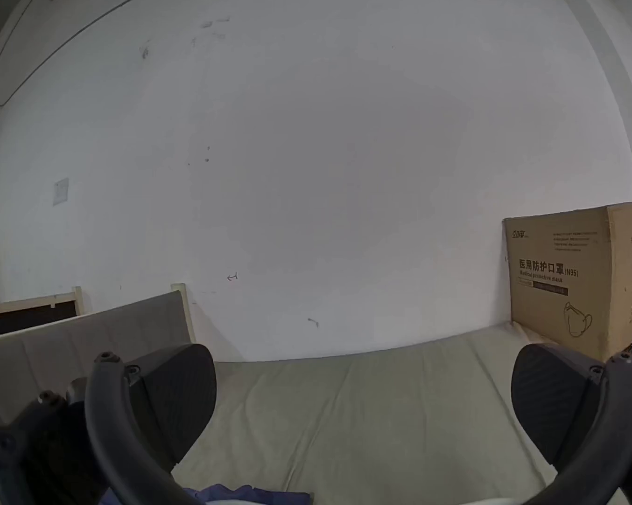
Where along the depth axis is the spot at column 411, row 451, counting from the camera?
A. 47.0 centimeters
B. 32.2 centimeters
A. 47.0 centimeters
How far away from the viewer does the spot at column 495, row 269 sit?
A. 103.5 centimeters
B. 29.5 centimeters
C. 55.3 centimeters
A. 103.5 centimeters
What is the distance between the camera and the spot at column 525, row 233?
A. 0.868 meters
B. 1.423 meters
A. 0.868 meters
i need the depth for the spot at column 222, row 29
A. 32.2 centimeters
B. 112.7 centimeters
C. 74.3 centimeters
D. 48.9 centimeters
B. 112.7 centimeters
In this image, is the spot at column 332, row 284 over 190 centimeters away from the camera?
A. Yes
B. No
B. No
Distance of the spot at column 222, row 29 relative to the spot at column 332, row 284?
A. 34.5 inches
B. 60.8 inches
B. 60.8 inches
